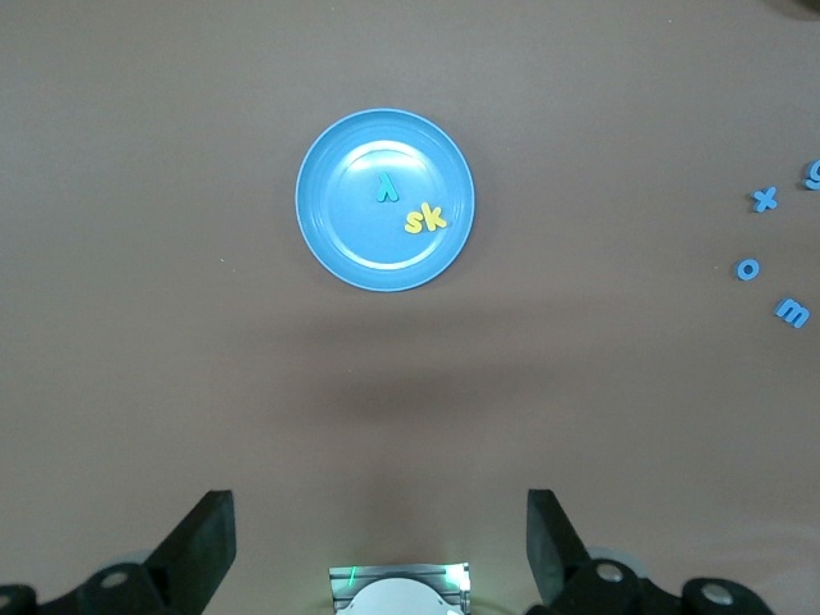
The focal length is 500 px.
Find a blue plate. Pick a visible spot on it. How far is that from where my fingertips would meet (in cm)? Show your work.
Where the fingertips would meet: at (382, 500), depth ≈ 16.4 cm
Blue plate: at (386, 195), depth ≈ 55.9 cm
Forward = object depth - fingertip depth = 55.9 - 16.4 = 39.5 cm
Right of the fingertips ≈ -2.1 cm
Down from the fingertips ≈ -19.5 cm
Straight-line distance = sqrt(forward^2 + right^2 + down^2) = sqrt(39.5^2 + (-2.1)^2 + (-19.5)^2) = 44.1 cm
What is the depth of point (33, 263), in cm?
58.3
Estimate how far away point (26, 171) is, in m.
0.559
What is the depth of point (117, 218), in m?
0.570
